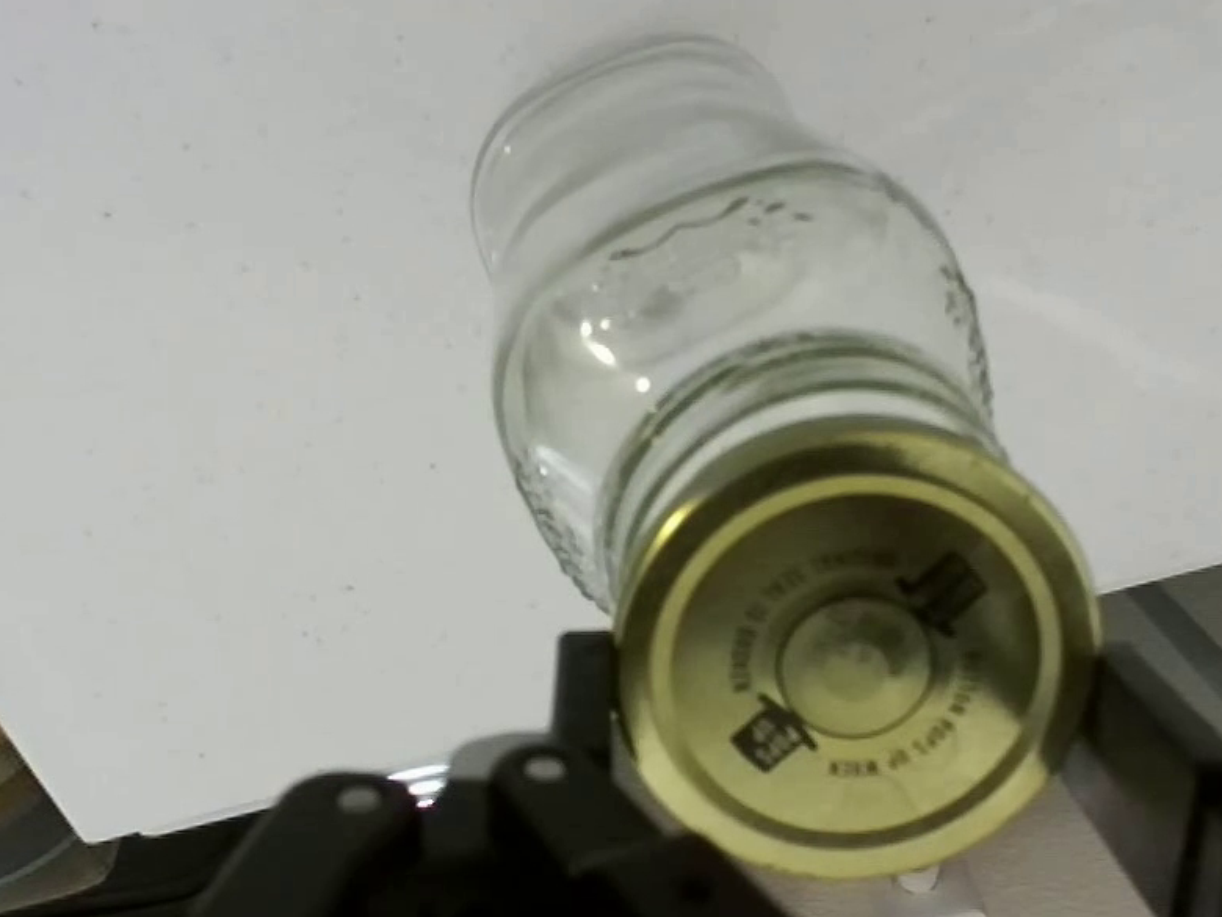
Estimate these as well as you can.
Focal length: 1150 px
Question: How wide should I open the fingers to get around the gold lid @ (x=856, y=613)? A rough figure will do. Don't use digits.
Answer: Sixty-three millimetres.

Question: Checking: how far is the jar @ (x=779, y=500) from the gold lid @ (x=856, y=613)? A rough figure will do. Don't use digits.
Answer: Nineteen millimetres.

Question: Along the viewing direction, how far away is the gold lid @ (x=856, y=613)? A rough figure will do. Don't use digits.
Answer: One hundred fifty-two millimetres.

